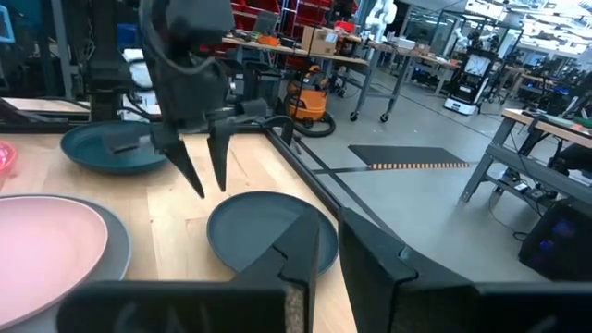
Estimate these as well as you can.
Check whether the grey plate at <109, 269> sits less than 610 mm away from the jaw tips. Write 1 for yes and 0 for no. 1
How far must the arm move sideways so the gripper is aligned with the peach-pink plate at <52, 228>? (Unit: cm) 31.8 cm to the left
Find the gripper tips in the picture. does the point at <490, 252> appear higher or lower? lower
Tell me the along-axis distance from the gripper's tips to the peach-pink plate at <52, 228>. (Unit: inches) 8.9 in
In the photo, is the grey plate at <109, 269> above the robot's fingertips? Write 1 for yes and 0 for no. 0
